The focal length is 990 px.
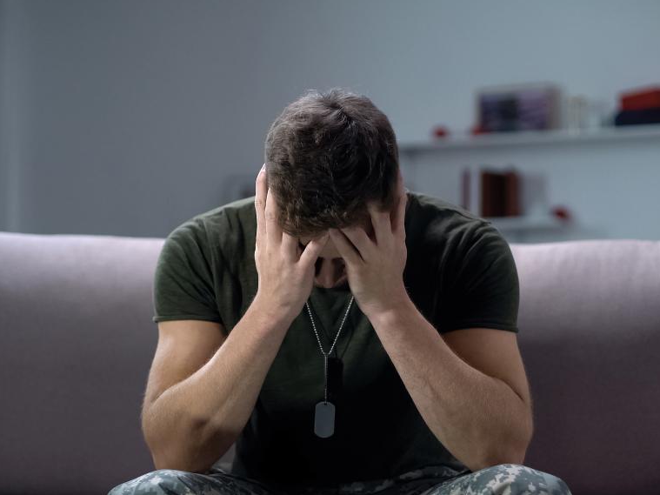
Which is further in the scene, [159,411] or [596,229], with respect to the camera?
[596,229]

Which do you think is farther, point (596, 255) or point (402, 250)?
point (596, 255)

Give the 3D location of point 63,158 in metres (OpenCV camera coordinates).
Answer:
(-1.46, -0.49, 5.40)

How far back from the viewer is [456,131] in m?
4.86

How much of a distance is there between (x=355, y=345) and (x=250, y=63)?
392cm

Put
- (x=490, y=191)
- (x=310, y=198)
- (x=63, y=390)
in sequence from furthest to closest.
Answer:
(x=490, y=191) > (x=63, y=390) > (x=310, y=198)

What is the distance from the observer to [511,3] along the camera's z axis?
4791 millimetres

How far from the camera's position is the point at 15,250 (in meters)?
1.88

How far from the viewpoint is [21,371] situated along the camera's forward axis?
1779 millimetres

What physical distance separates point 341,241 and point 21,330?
0.76m

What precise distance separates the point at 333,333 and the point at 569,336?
459 mm

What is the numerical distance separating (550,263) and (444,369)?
1.71ft

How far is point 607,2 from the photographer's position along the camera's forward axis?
4.64 meters

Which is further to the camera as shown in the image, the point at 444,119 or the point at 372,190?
the point at 444,119

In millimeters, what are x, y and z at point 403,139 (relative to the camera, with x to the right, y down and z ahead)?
(369, -538, 4924)

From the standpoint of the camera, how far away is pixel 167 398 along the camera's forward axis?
1.40 m

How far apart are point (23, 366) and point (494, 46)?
3531mm

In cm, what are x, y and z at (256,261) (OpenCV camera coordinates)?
(-10, 2, 141)

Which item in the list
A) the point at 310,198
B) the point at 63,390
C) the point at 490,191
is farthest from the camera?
the point at 490,191

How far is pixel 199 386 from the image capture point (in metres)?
1.38

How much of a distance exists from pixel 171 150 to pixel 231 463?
3.76m

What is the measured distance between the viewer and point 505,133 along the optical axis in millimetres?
4662

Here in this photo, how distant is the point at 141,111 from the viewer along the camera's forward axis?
5353mm
